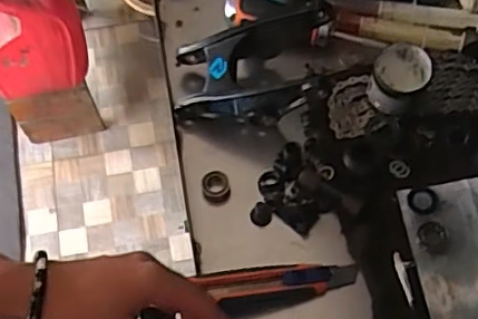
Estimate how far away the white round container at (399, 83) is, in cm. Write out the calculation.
Endpoints: (396, 43), (396, 114)
True size ≈ 6.9 cm
Size in pixels = 114 − 43 = 71 px
Focal length ≈ 630 px
Depth = focal length × true size / size in pixels = 630 × 6.9 / 71 = 61.2 cm
